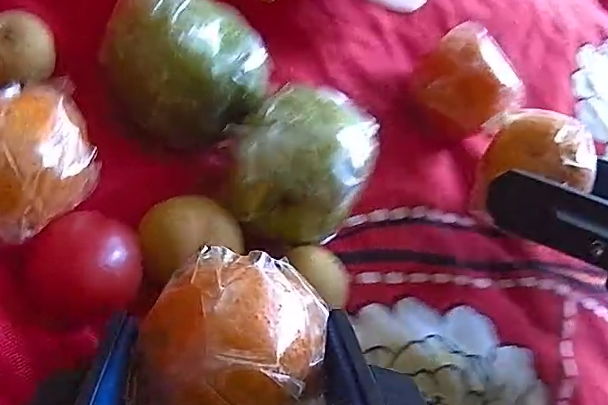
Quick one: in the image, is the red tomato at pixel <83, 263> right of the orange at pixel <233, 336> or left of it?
left
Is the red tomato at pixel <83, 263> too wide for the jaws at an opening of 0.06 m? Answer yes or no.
No
